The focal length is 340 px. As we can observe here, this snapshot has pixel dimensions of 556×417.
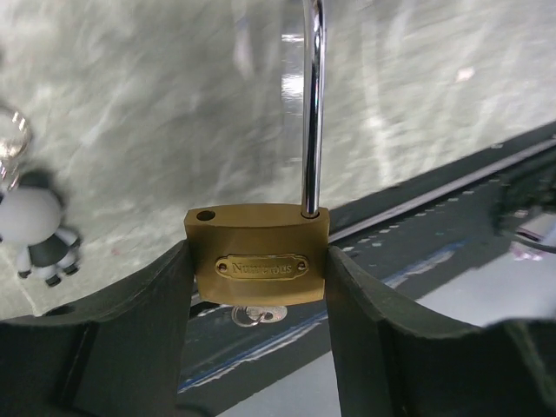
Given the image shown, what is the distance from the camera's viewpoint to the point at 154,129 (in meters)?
0.170

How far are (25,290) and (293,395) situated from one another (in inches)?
10.28

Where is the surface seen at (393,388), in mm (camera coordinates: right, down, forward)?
(22, 34, 64)

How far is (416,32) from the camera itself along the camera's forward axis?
21.6cm

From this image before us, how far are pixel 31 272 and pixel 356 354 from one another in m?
0.156

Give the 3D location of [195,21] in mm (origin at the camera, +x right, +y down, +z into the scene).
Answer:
(-38, -88, 157)

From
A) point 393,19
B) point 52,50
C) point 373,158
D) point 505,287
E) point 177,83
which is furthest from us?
point 505,287

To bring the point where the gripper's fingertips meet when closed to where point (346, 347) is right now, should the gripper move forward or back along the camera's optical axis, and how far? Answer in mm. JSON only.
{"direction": "back", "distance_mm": 50}

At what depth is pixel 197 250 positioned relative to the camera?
0.447 feet

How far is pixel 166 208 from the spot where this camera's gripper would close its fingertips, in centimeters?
7.4

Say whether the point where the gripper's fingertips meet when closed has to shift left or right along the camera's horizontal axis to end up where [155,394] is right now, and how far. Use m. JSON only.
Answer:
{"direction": "left", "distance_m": 0.027}

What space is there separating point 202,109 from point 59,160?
72 mm

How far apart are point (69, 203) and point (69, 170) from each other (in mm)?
18

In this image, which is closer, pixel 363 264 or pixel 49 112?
pixel 49 112

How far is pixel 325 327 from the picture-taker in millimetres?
308

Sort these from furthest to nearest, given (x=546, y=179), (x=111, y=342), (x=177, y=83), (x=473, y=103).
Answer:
(x=546, y=179) > (x=473, y=103) > (x=177, y=83) > (x=111, y=342)

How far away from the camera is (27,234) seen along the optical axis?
14.5cm

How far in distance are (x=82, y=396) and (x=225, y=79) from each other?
15.2 cm

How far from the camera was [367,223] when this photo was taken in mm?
286

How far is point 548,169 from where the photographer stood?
0.367 metres

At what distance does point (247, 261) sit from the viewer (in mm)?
135

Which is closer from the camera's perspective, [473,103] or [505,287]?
[473,103]

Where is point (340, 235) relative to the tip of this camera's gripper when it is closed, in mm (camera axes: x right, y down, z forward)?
(57, 3, 129)

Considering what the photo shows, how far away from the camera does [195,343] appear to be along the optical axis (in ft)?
0.809

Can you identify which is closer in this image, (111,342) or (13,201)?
(111,342)

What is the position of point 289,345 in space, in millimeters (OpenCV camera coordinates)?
(11, 117, 295)

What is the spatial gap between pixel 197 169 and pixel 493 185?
0.983 ft
